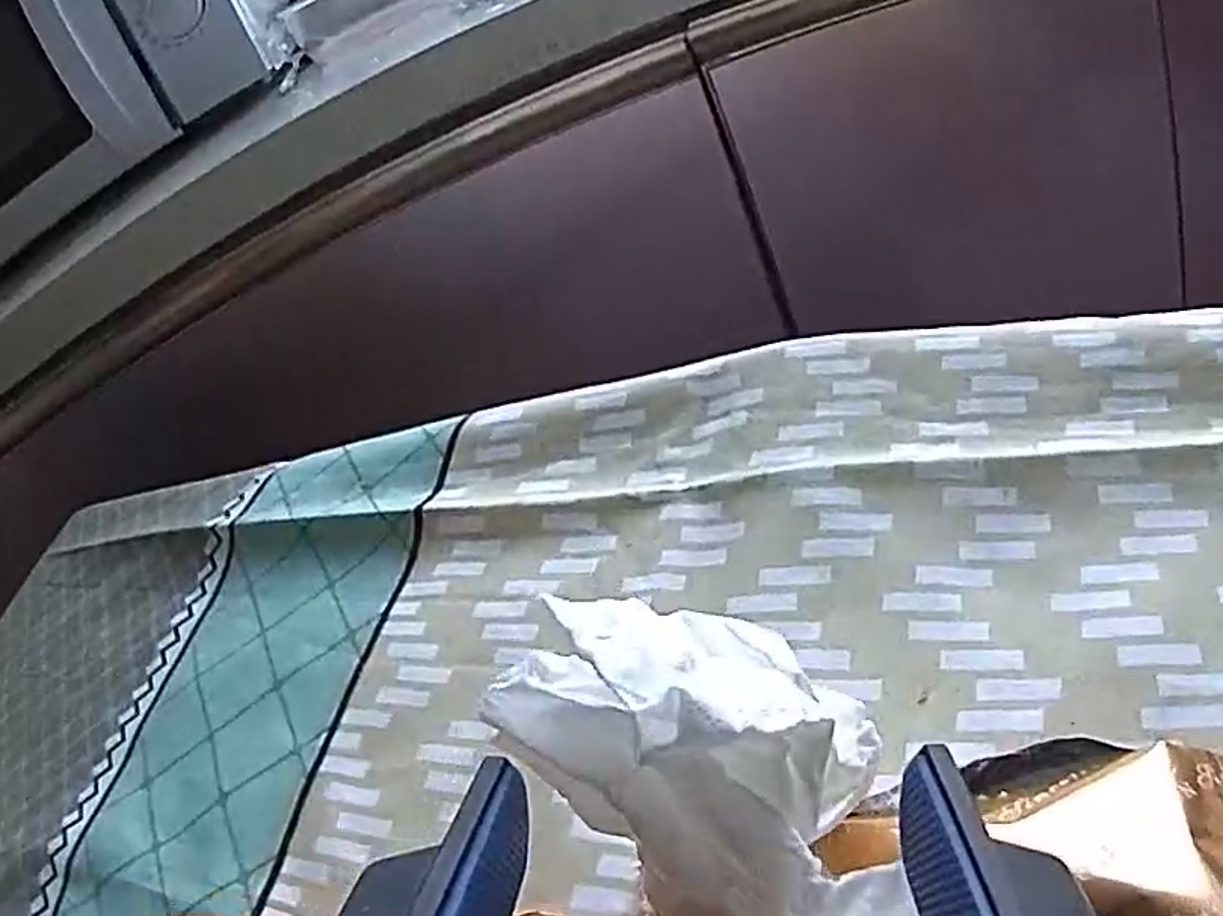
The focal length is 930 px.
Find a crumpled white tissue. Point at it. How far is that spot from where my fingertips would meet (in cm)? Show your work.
Where the fingertips would meet: at (718, 806), depth ≈ 12.9 cm
Crumpled white tissue: at (704, 759), depth ≈ 12.2 cm
Forward = object depth − fingertip depth = 12.2 − 12.9 = -0.7 cm
Right of the fingertips ≈ -0.2 cm
Down from the fingertips ≈ -0.9 cm
Distance = √(forward² + right² + down²) = √((-0.7)² + (-0.2)² + (-0.9)²) = 1.2 cm
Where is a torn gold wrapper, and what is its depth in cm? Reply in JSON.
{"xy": [1187, 865], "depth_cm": 11.8}
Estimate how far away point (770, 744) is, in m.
0.121
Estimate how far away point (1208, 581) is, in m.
0.166
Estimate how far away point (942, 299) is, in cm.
62.4
